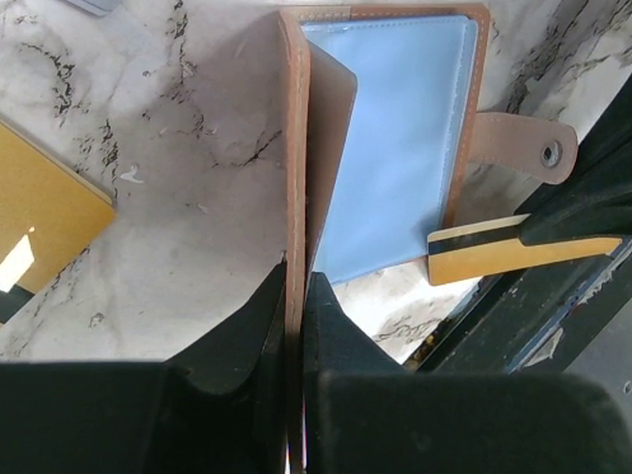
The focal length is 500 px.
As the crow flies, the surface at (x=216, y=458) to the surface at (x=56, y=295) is 5 inches.
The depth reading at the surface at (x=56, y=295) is 6 inches.
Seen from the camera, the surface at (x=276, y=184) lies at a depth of 7 inches.
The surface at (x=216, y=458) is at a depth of 2 inches.
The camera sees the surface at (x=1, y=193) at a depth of 5 inches.
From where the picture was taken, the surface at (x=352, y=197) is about 7 inches away.
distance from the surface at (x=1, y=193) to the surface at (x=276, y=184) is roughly 3 inches
